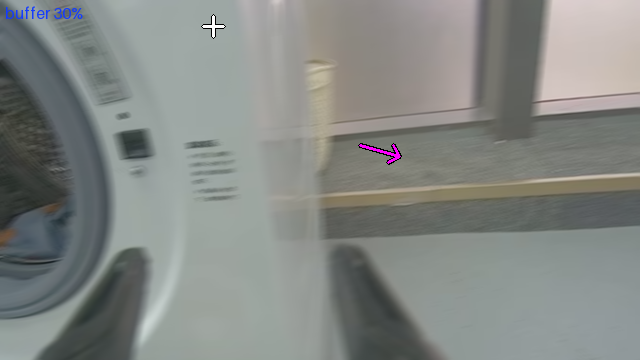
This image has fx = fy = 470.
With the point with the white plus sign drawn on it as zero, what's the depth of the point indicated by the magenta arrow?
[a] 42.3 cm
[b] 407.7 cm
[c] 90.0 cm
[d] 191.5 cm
c
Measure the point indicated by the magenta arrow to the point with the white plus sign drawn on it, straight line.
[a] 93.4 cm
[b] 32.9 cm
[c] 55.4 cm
a
